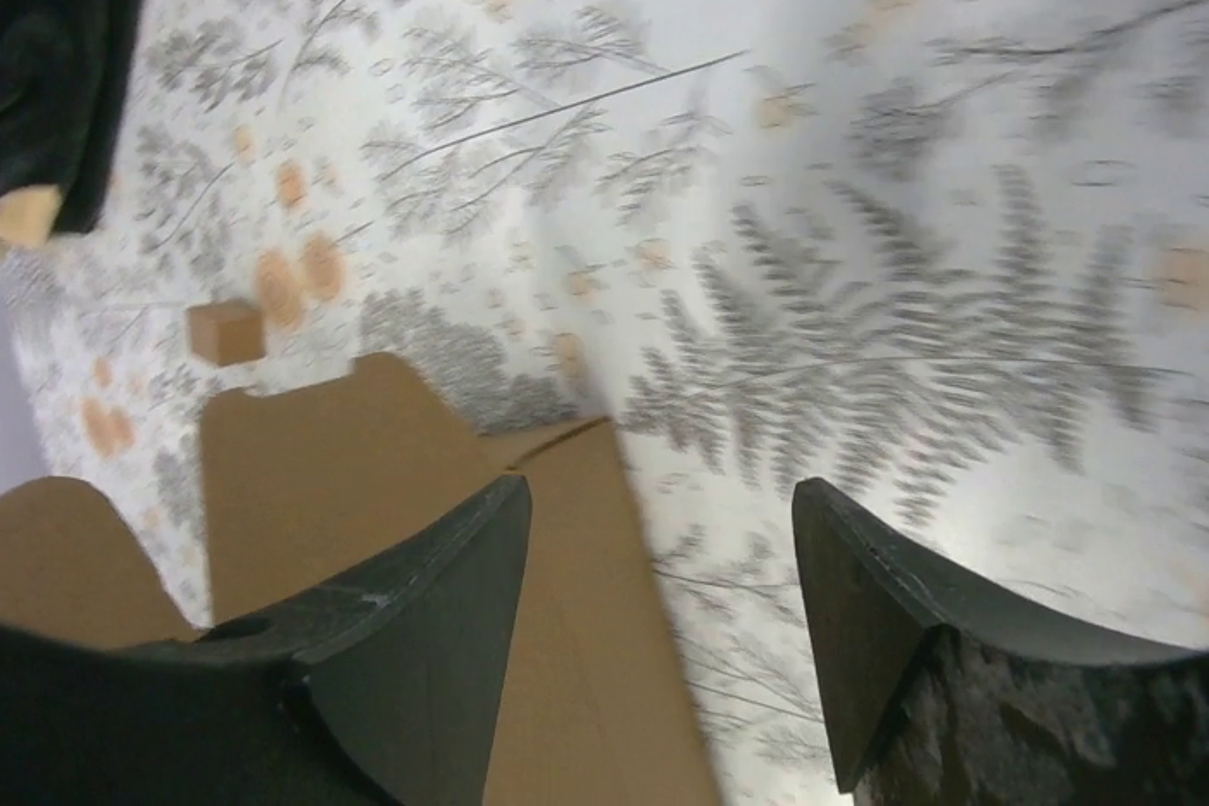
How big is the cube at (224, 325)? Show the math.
Real span ≈ 3.1 cm
Edges: (222, 303), (230, 365)
Span in pixels = sqrt((230 - 222)^2 + (365 - 303)^2) = 63 px
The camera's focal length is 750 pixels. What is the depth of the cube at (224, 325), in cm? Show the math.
Distance = focal length * real span / span in pixels = 750 * 3.1 / 63 = 36.9 cm
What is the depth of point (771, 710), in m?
0.261
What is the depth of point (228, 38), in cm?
32.7
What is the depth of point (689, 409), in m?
0.247
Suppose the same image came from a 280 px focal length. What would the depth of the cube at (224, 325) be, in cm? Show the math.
Distance = focal length * real span / span in pixels = 280 * 3.1 / 63 = 13.8 cm
